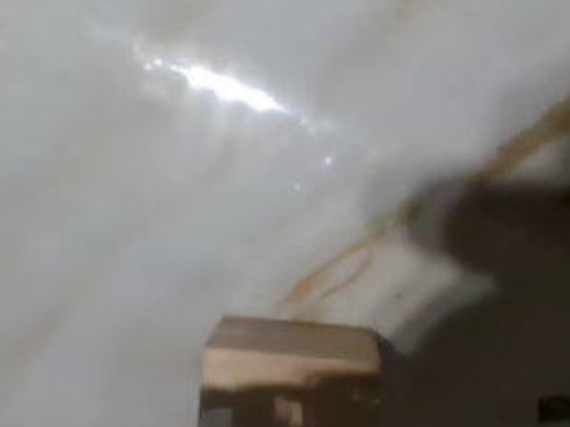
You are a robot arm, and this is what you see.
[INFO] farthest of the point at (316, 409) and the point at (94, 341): the point at (94, 341)
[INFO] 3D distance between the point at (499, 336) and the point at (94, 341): 13.6 centimetres
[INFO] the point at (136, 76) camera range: 27.4 centimetres
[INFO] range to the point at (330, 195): 27.4 centimetres
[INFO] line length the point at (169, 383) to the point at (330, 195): 8.5 centimetres
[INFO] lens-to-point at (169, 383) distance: 28.1 centimetres
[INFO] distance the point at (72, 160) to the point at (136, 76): 3.6 centimetres
